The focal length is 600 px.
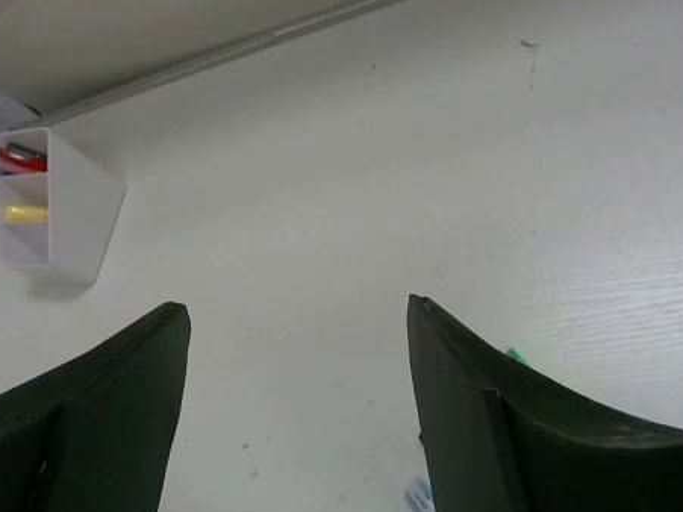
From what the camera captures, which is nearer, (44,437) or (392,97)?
(44,437)

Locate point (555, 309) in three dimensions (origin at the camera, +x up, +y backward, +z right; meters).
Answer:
(-0.043, -0.492, 0.172)

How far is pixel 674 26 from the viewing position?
0.540 meters

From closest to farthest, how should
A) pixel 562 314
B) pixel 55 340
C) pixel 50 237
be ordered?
pixel 562 314 < pixel 50 237 < pixel 55 340

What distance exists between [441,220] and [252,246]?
0.682ft

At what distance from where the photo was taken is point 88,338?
27.49 inches

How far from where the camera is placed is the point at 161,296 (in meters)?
0.672

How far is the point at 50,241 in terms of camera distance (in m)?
0.656

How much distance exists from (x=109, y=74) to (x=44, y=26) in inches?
4.71

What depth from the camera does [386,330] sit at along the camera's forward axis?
0.545 metres

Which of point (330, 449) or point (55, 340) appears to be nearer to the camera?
point (330, 449)

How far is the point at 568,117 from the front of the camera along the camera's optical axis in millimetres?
550

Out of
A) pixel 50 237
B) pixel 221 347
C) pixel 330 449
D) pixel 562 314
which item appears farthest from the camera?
pixel 50 237

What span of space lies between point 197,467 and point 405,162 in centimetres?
35.9

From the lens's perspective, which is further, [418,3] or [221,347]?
[418,3]

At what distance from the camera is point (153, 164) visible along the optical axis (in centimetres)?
76.5

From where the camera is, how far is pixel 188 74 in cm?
80.7

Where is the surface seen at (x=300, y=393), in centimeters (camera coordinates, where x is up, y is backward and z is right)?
(-12.6, -55.7, -3.8)

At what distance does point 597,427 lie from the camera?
0.071 meters

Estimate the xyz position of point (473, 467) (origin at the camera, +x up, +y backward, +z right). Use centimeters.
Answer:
(-3.1, -9.0, 1.9)

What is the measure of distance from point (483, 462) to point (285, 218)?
56.7 cm

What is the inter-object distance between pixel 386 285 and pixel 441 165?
5.12 inches

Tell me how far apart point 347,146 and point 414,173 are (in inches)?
3.51
